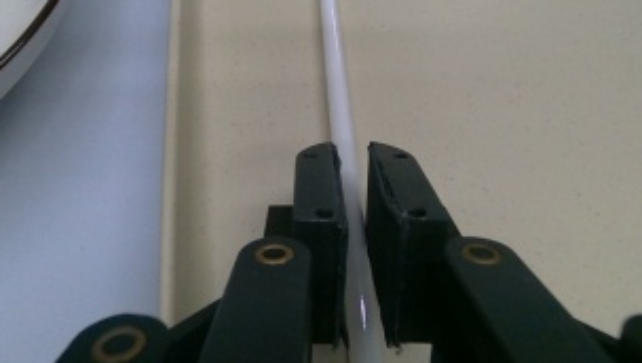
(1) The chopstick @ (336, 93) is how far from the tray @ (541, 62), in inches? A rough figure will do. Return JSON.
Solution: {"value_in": 3}
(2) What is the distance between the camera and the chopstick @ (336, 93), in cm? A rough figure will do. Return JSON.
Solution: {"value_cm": 13}
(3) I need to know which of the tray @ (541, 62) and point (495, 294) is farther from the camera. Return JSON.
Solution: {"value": "tray @ (541, 62)"}
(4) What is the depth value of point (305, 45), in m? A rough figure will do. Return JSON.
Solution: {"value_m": 0.14}
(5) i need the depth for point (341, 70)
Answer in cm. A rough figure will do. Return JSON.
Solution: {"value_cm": 13}
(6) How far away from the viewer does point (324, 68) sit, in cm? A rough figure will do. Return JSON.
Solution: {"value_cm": 13}
